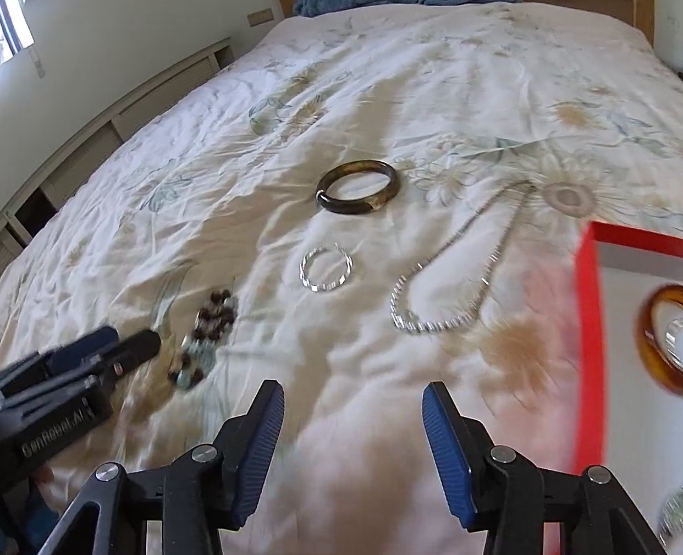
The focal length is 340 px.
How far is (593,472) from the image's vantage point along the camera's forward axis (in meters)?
0.057

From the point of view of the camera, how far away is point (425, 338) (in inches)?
7.68

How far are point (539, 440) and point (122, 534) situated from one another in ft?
0.591

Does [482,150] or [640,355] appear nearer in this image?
[640,355]

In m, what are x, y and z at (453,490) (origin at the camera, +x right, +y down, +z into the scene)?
(0.029, 0.054, 0.071)

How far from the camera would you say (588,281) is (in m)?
0.153

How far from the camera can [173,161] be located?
512 millimetres

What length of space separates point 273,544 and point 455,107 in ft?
1.532

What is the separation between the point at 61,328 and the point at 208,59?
193.2 centimetres

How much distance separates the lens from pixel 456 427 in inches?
3.36

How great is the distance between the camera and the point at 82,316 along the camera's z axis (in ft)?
0.897

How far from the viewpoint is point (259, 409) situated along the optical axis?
98 millimetres

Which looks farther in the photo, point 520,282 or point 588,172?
point 588,172

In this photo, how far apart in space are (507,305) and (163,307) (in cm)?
25.5

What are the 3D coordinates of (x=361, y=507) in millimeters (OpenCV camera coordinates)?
(9, 112, 138)

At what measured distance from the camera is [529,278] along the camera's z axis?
7.63 inches

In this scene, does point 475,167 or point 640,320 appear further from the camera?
point 475,167
